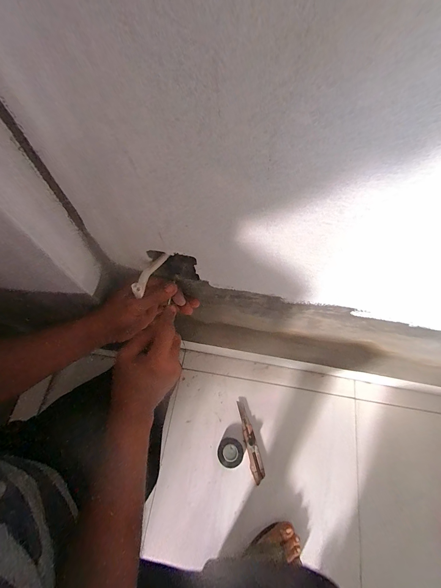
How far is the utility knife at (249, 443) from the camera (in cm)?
72.7
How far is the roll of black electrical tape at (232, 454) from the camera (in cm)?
71.3
